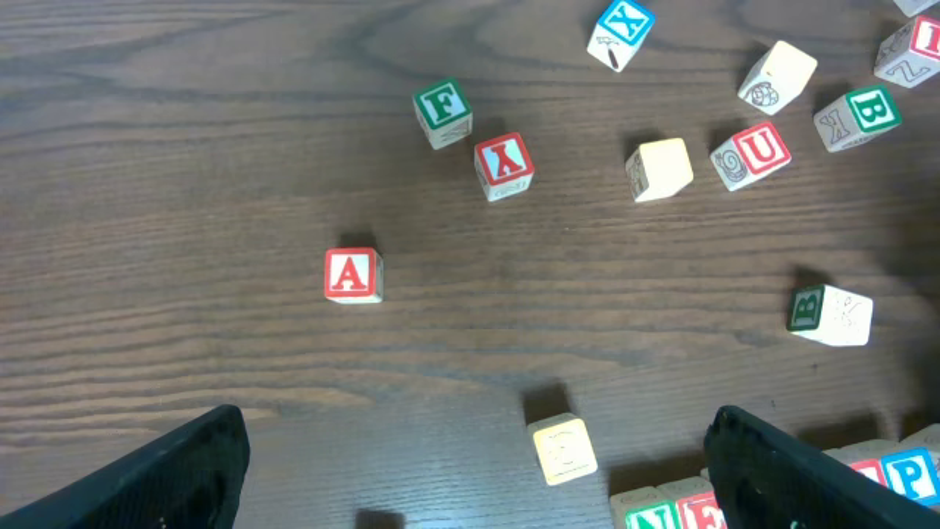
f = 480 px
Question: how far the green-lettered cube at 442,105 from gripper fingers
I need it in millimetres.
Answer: 256 mm

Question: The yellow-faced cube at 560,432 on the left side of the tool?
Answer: No

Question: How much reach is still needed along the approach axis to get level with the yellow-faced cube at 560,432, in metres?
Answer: 0.132 m

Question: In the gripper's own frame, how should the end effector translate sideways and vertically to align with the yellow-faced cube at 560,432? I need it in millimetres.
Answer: Right 50 mm, then down 133 mm

